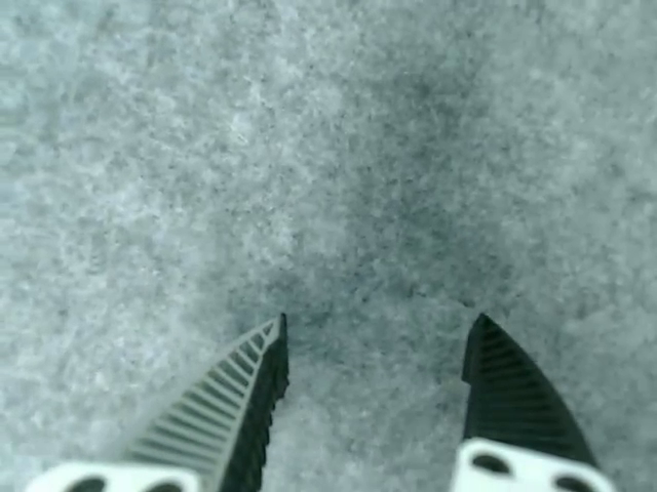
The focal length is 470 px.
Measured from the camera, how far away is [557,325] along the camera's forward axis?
0.414ft

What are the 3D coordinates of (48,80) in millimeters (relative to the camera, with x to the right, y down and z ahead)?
(-69, -41, 120)

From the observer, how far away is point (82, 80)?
120 mm

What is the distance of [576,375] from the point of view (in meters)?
0.128

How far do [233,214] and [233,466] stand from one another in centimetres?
6.6

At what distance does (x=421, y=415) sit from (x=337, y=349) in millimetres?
30

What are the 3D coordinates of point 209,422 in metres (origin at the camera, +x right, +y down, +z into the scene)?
(-0.019, 0.033, 0.084)

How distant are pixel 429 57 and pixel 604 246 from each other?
67 mm

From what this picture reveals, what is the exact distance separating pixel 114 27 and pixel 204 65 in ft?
0.081

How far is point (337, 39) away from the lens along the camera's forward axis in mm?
119

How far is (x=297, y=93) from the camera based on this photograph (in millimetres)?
121

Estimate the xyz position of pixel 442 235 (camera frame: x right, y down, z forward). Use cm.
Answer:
(3.4, -0.1, 12.5)

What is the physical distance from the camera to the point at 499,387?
90mm

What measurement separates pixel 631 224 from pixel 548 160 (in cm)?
2.8

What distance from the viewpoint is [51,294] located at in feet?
0.426

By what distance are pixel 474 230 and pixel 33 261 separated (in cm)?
12.0

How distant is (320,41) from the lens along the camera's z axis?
0.119m

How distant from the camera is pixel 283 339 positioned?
112 mm
